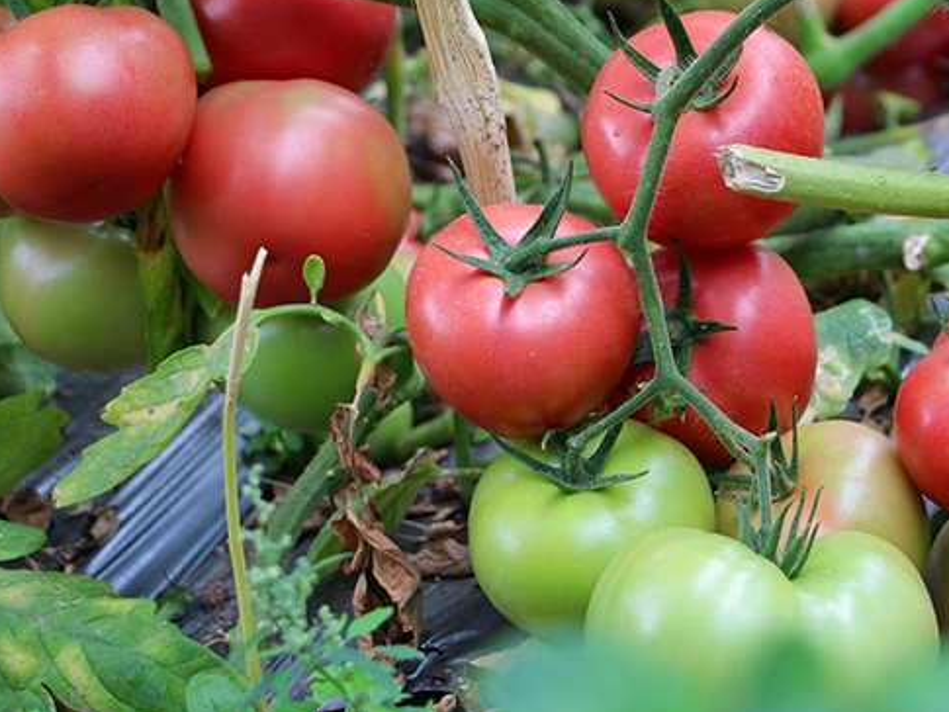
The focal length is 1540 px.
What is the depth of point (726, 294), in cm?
47.3
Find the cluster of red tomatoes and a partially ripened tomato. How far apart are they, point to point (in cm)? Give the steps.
Cluster of red tomatoes: pixel (151, 135), depth ≈ 47.1 cm
Partially ripened tomato: pixel (288, 188), depth ≈ 48.1 cm
Offset across the image ≈ 4.3 cm
Depth offset = 48.1 - 47.1 = 1.0 cm
Total distance = sqrt(offset across the image^2 + depth offset^2) = sqrt(4.3^2 + 1.0^2) = 4.4 cm
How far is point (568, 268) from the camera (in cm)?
44.1
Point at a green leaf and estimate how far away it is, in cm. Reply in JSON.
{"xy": [149, 417], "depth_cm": 43.1}
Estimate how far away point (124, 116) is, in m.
0.462
